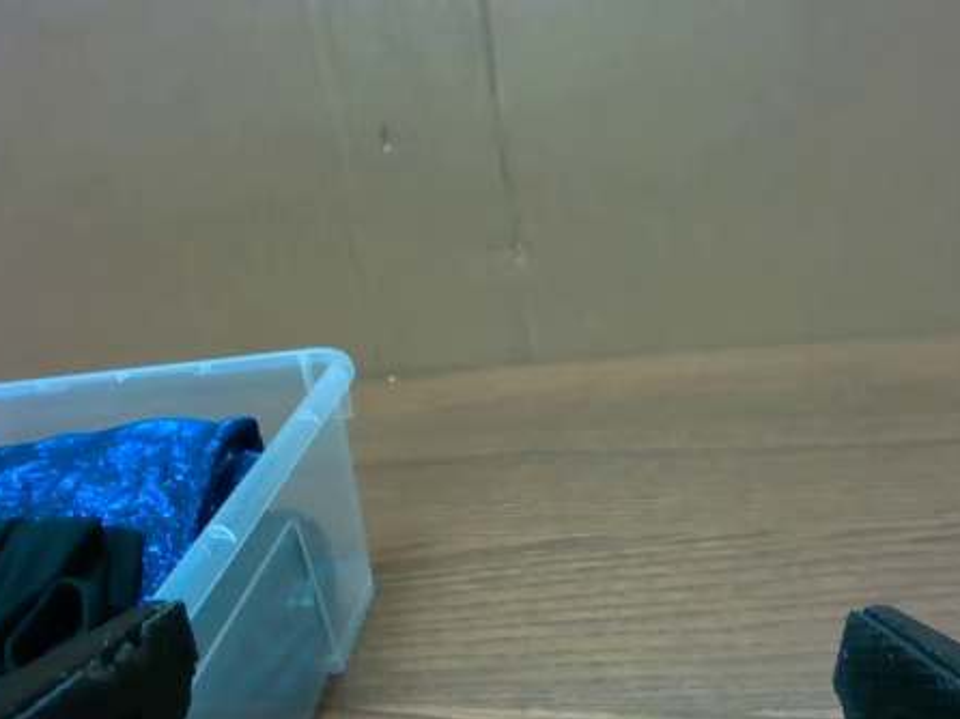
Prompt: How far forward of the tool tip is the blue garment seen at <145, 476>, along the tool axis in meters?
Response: 0.178

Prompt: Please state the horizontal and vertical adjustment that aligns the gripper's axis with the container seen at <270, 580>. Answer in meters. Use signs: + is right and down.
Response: -0.097, 0.111

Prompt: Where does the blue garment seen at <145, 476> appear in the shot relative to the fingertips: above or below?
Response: above

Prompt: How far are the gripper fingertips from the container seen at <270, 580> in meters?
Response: 0.206

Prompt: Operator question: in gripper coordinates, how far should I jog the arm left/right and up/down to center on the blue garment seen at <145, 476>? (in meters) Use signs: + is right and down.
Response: -0.158, 0.087

